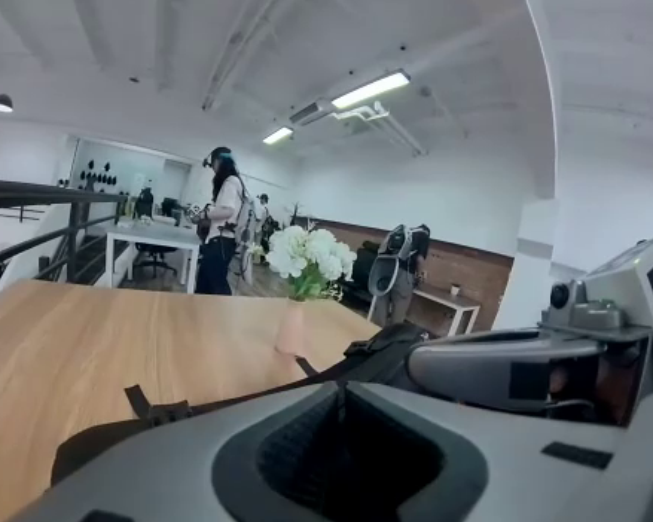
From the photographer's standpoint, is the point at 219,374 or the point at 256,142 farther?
the point at 256,142

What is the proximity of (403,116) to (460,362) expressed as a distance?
3885 millimetres

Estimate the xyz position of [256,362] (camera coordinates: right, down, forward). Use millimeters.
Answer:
(-146, 207, 426)

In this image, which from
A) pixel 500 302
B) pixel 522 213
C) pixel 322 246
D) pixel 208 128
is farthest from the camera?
pixel 208 128

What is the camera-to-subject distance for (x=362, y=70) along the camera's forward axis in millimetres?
2536

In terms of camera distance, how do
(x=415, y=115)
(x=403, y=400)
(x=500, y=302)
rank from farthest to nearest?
(x=415, y=115), (x=500, y=302), (x=403, y=400)

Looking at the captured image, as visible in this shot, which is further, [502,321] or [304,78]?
[304,78]

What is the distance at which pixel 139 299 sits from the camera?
52.8 centimetres

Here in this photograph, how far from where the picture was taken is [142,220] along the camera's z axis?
2.061 m

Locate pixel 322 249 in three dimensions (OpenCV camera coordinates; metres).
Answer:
(-0.008, -0.021, 0.396)

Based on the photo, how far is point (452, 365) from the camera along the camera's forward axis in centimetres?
9.9

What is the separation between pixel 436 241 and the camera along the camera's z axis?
9.873 ft

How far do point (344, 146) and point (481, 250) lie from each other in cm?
352.3

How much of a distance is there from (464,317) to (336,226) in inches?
113.19

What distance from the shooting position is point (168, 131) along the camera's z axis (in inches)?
166.53

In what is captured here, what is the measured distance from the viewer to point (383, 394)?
0.286 ft

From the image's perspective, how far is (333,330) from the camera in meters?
0.684

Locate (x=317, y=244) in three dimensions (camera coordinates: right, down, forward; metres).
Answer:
(-0.016, -0.029, 0.398)

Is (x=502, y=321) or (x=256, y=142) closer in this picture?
(x=502, y=321)

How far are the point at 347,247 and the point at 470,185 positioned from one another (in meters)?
3.135

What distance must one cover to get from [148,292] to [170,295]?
72 mm

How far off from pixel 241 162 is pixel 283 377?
19.186 ft

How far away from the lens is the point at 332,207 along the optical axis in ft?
15.192
